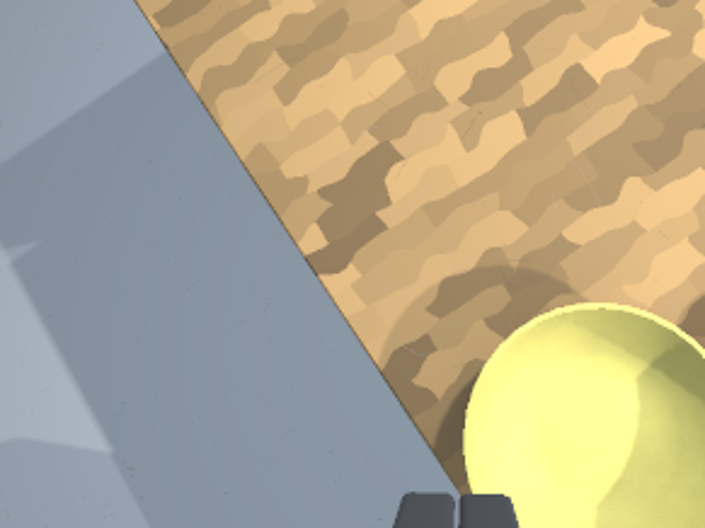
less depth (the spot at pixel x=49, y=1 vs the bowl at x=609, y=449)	the bowl at x=609, y=449
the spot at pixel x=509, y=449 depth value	37 cm
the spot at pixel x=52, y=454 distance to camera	120 cm
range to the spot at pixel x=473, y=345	39 cm
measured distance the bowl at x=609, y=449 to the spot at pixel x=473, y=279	13 cm
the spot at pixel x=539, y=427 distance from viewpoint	37 cm
